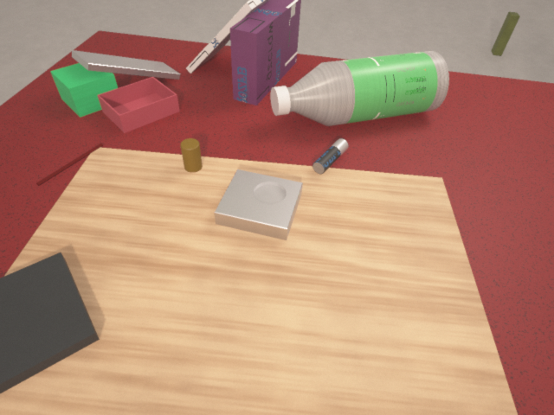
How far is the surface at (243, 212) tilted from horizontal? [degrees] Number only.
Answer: 0
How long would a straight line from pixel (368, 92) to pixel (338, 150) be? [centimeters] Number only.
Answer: 7
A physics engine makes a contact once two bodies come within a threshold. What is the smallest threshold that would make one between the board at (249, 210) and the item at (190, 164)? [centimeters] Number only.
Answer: 4
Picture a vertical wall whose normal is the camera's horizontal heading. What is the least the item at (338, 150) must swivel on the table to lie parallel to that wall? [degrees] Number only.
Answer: 54
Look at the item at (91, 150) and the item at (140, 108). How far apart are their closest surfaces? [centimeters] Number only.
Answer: 3
